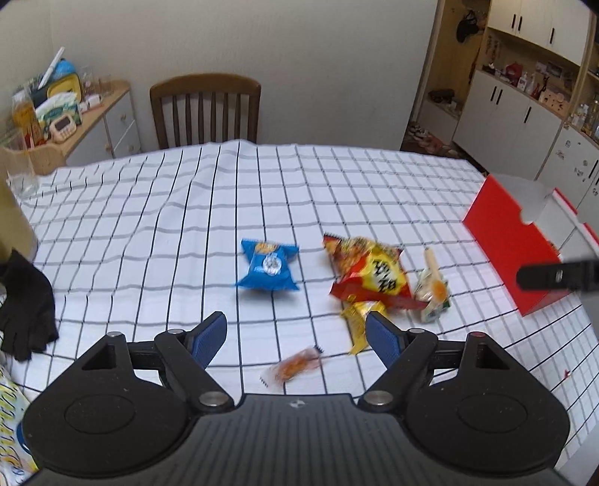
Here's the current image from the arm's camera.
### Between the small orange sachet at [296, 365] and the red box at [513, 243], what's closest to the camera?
the small orange sachet

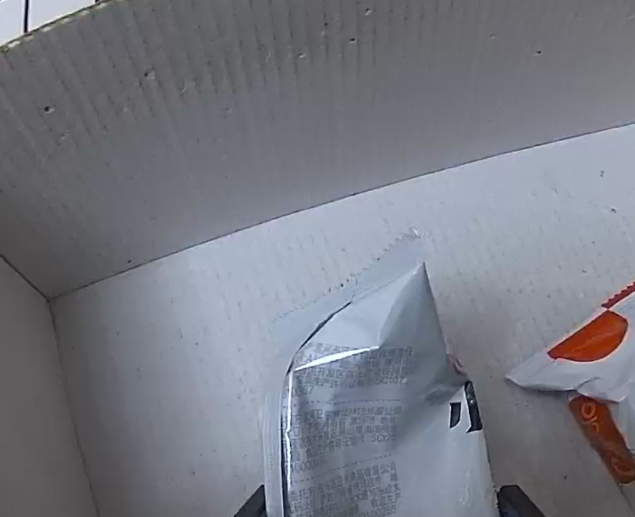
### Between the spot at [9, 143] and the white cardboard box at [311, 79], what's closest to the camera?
the spot at [9, 143]

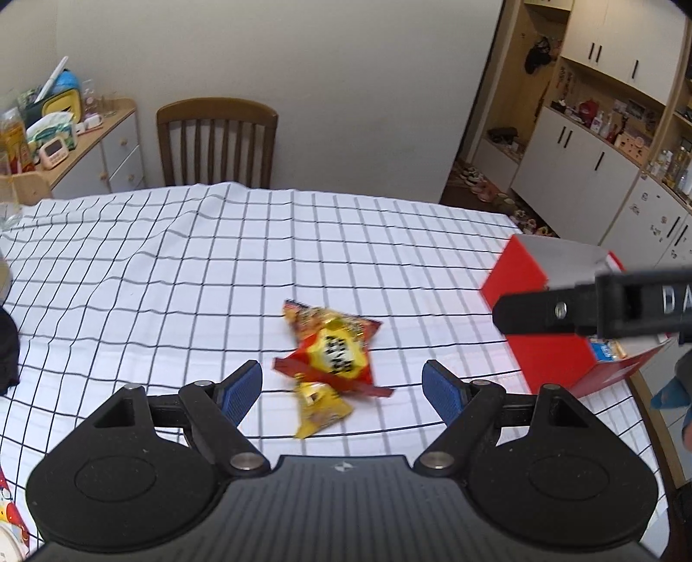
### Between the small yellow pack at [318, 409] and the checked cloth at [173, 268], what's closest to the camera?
the small yellow pack

